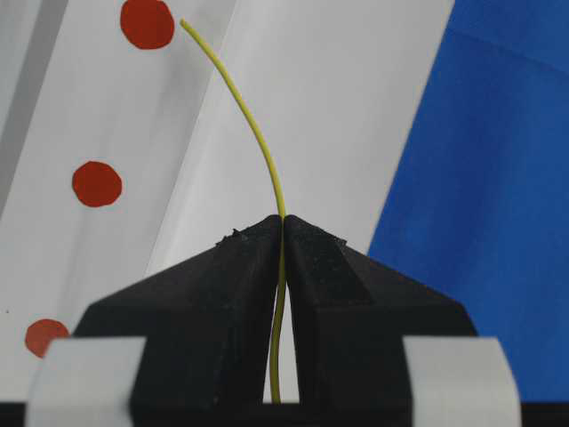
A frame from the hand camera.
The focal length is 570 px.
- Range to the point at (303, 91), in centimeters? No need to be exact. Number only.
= 23
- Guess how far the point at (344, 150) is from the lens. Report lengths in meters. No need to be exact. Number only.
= 0.23
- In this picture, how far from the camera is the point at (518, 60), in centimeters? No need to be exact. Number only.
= 24
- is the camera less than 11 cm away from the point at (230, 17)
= Nope
